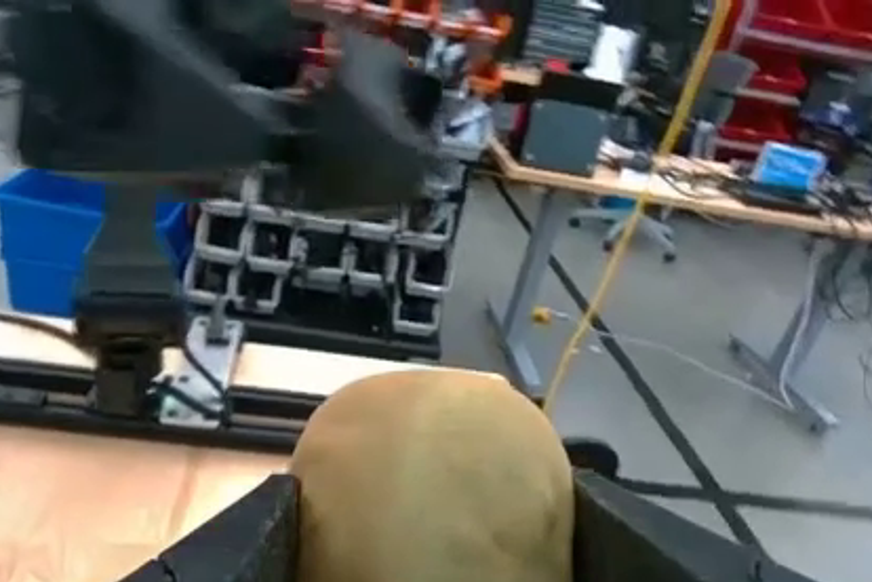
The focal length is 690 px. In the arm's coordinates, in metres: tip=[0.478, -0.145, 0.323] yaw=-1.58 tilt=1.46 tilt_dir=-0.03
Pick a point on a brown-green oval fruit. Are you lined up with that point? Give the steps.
Brown-green oval fruit: pixel (432, 547)
Going straight down, the gripper lands at: (429, 500)
Offset right in the picture ≈ -0.003 m
Offset up in the picture ≈ -0.018 m
Picture right, in the arm's axes = (cos(yaw), sin(yaw)) = (cos(-1.58), sin(-1.58)) = (-0.009, -1.000)
Picture up, in the arm's axes = (-sin(yaw), cos(yaw)) = (1.000, -0.009)
Move = offset right * picture right + offset up * picture up = -0.003 * (-0.009, -1.000) + (-0.018) * (1.000, -0.009) = (-0.018, 0.003) m
Goal = tip + move = (0.478, -0.145) + (-0.018, 0.003) = (0.460, -0.142) m
Length of the move = sqrt((-0.018)^2 + 0.003^2) = 0.018 m
Lined up (within 0.02 m)? 0.018 < 0.02, so yes
